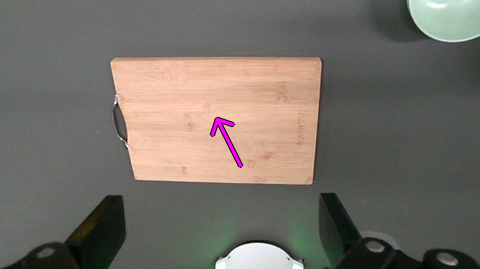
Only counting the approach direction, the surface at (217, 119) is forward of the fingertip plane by 15.5 in.
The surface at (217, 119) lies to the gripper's left.
